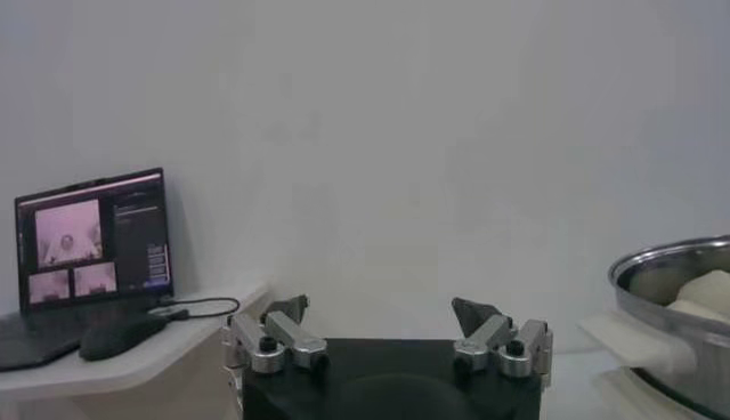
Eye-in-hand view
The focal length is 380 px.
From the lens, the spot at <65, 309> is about 28.6in away.
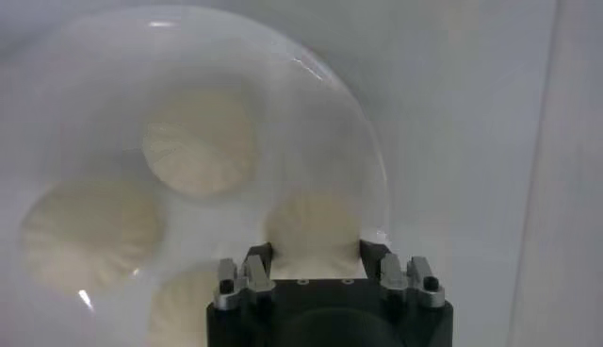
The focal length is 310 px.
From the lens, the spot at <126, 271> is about 9.3in away.
